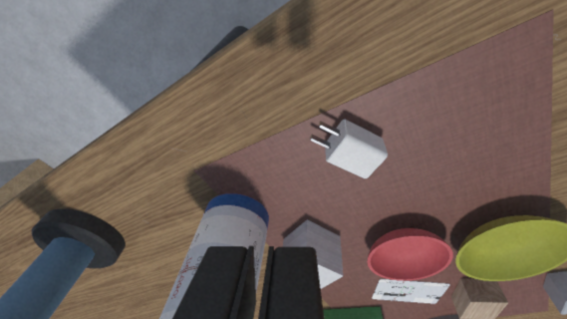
In camera coordinates, pixel x=28, y=121 has a depth of 52.0in.
In camera coordinates, the block at x=324, y=249 has a depth of 10.1in.
In camera coordinates, the bowl at x=409, y=255 has a depth of 11.2in.
In camera coordinates, the card at x=410, y=291 has a depth of 13.4in.
In camera coordinates, the charger at x=353, y=148 has a depth of 7.1in.
In camera coordinates, pixel x=475, y=156 has a depth of 8.0in.
Along the camera's viewing axis, pixel x=47, y=66 is 44.6in out.
